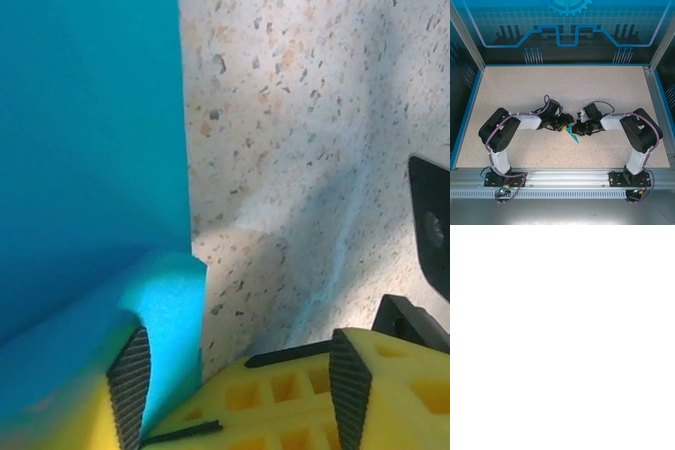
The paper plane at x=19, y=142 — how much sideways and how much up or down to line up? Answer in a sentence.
To center the paper plane at x=19, y=142 on the tool axis, the gripper moves 0.031 m to the left and 0.050 m up.
